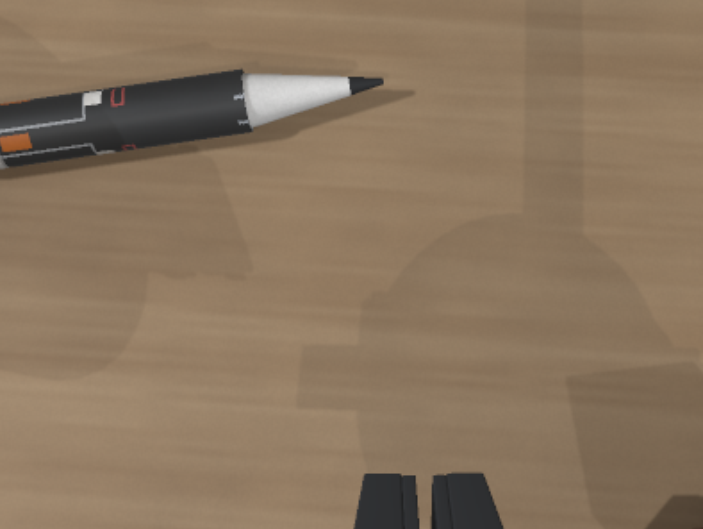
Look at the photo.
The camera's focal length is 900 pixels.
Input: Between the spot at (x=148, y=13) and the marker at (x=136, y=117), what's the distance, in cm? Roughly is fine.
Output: Approx. 5 centimeters
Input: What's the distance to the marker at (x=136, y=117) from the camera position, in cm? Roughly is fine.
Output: Approx. 24 centimeters
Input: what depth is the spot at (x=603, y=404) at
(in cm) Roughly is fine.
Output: Approx. 23 centimeters
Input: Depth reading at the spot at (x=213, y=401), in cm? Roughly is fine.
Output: Approx. 23 centimeters
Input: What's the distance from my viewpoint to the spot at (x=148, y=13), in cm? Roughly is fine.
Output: Approx. 27 centimeters
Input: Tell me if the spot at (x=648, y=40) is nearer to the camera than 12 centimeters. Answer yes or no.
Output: No
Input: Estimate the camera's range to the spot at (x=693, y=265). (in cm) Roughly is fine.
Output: Approx. 24 centimeters
